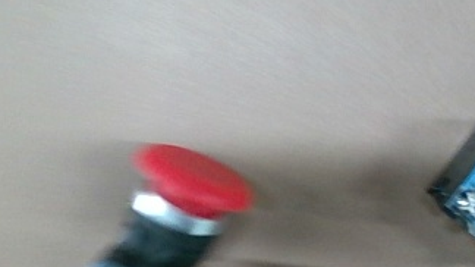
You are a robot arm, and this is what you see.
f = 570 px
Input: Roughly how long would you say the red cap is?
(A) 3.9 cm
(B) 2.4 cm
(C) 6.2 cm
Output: A
